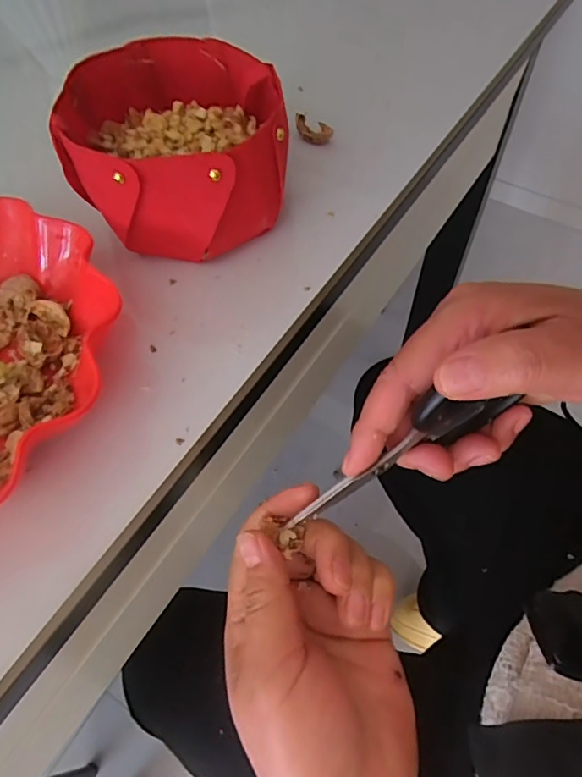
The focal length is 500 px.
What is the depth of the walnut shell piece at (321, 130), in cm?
33.1
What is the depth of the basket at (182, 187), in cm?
27.2
